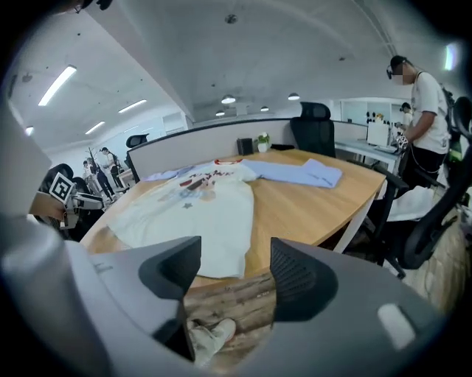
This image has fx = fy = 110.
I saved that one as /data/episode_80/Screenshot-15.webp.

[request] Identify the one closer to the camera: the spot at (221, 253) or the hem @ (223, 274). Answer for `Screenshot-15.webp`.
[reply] hem @ (223, 274)
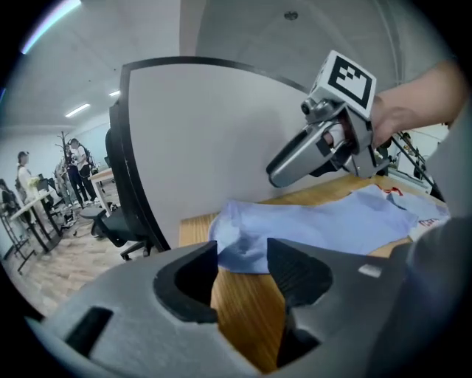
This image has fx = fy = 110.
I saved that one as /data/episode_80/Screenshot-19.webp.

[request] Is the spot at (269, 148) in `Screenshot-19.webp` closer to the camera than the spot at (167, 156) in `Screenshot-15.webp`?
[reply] yes
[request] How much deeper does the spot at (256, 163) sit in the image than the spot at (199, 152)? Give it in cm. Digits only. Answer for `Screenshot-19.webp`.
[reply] 4.4
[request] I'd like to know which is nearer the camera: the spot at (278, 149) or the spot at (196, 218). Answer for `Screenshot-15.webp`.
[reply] spot at (196, 218)
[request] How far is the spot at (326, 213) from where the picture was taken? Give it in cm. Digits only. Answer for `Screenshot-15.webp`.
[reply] 18.7
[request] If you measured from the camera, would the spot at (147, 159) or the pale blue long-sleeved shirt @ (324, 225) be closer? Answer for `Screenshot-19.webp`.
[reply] spot at (147, 159)
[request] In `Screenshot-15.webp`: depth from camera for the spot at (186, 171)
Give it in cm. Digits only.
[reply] 62.8
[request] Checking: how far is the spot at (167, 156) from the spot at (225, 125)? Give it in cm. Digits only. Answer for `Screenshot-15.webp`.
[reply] 49.8
